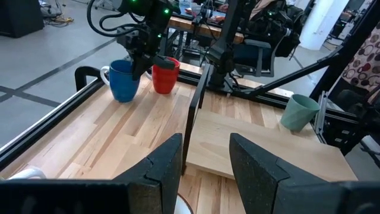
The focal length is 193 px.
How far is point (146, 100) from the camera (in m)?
0.612
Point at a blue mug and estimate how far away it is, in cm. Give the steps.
Position in the image: (124, 80)
Opposite edges: (124, 59), (124, 102)
Span in the image = 102 - 59 = 43 px
Actual span ≈ 12.7 cm
Distance = focal length * actual span / span in the image = 193 * 12.7 / 43 = 57.0 cm
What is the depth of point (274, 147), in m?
0.484
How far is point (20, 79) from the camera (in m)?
1.942
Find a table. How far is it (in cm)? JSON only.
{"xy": [113, 128], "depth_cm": 48.6}
